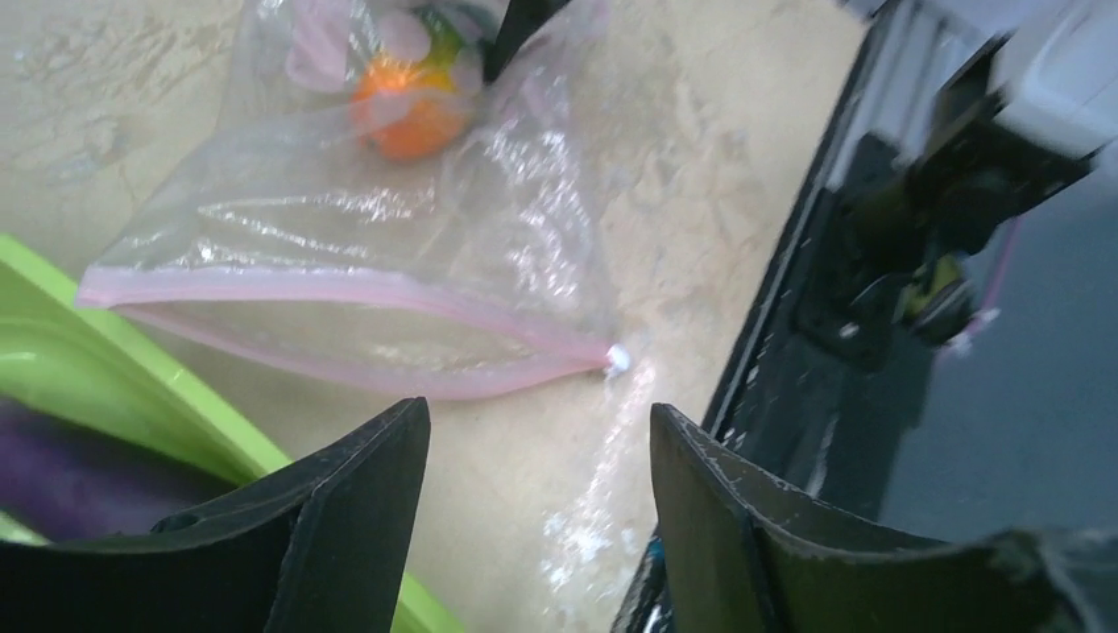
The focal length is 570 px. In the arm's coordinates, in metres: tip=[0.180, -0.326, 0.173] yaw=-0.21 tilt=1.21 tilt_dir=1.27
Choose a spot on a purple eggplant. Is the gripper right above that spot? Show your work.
Purple eggplant: pixel (87, 487)
Spot straight below the gripper: (470, 472)
Offset right in the picture ≈ -0.148 m
Offset up in the picture ≈ -0.016 m
Picture right, in the arm's axes = (cos(yaw), sin(yaw)) = (cos(-0.21), sin(-0.21)) = (0.978, -0.208)
Picture up, in the arm's axes = (-sin(yaw), cos(yaw)) = (0.208, 0.978)
Move = offset right × picture right + offset up × picture up = -0.148 × (0.978, -0.208) + (-0.016) × (0.208, 0.978) = (-0.148, 0.015) m
Goal = tip + move = (0.180, -0.326) + (-0.148, 0.015) = (0.032, -0.311) m
Distance to move = √((-0.148)² + 0.015²) = 0.149 m
Lined up (within 0.02 m)? 0.149 ≥ 0.02, so no
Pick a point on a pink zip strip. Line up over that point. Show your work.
Pink zip strip: pixel (114, 286)
Spot straight below the gripper: (470, 472)
Offset right in the picture ≈ -0.129 m
Offset up in the picture ≈ 0.042 m
Picture right, in the arm's axes = (cos(yaw), sin(yaw)) = (cos(-0.21), sin(-0.21)) = (0.978, -0.208)
Picture up, in the arm's axes = (-sin(yaw), cos(yaw)) = (0.208, 0.978)
Move = offset right × picture right + offset up × picture up = -0.129 × (0.978, -0.208) + 0.042 × (0.208, 0.978) = (-0.117, 0.068) m
Goal = tip + move = (0.180, -0.326) + (-0.117, 0.068) = (0.063, -0.258) m
Distance to move = √((-0.117)² + 0.068²) = 0.135 m
Lined up already (within 0.02 m)? 0.135 ≥ 0.02, so no
